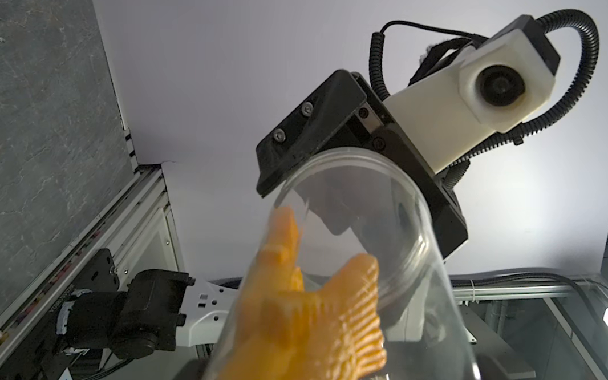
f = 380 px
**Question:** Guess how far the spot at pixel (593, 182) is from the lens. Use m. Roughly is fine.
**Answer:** 0.72

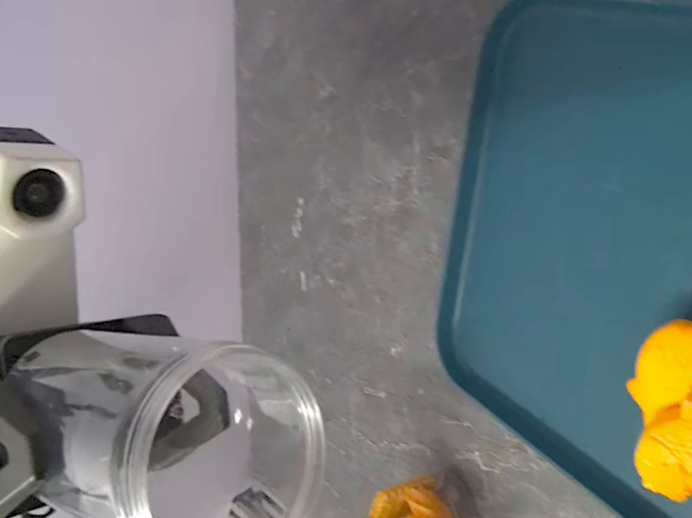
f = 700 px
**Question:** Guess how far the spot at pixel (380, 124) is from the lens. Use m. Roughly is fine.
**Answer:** 0.53

